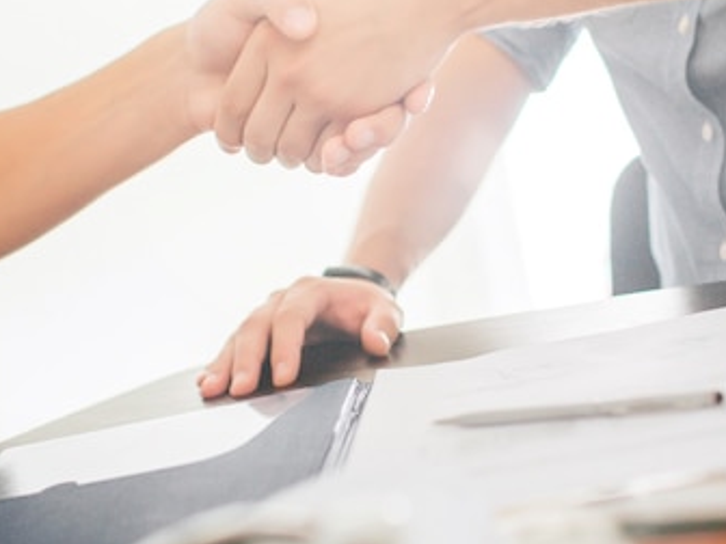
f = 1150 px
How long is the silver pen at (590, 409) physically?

5.1 in

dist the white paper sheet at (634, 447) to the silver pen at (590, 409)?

2.0 in

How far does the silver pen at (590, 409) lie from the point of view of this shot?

20.9 in

